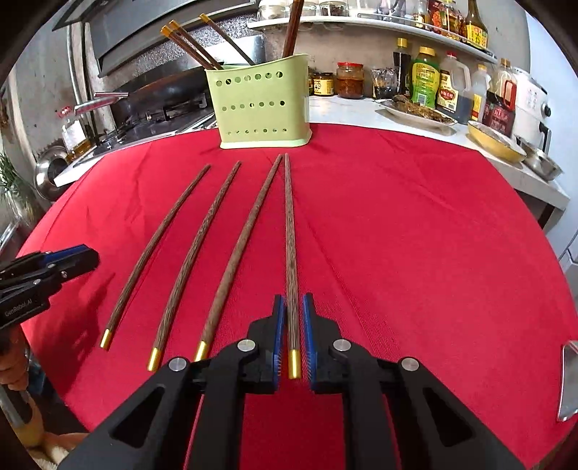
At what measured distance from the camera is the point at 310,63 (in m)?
0.585

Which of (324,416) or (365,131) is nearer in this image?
(324,416)

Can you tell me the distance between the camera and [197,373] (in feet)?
0.217

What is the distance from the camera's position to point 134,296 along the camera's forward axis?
0.143 metres

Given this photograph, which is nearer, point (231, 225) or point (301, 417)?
point (301, 417)

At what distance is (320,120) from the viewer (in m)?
0.405

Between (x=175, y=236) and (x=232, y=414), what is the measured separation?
0.175 m

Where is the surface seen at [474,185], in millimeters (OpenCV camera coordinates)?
(250, -84, 219)

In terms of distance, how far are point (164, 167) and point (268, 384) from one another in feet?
1.166

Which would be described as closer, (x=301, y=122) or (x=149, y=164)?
(x=301, y=122)

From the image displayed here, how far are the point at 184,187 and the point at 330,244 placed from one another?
19.3cm

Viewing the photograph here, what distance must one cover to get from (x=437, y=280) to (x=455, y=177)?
19.1 cm

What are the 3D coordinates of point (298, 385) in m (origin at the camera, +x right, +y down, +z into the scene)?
(0.003, 0.073, 0.102)

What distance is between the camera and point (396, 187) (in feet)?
0.704

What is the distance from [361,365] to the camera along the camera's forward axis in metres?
0.065

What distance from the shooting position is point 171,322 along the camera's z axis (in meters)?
0.127

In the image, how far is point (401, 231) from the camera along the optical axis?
0.172m
